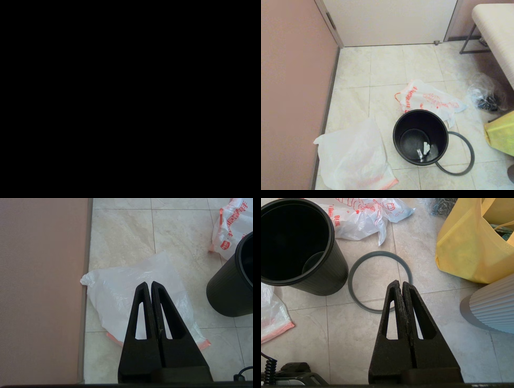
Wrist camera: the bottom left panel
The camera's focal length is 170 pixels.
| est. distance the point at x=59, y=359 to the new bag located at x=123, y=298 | 25 cm |
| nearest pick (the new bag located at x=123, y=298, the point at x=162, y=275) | the new bag located at x=123, y=298 |
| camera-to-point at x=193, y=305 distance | 71 cm |
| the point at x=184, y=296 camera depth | 65 cm |
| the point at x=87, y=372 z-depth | 64 cm |
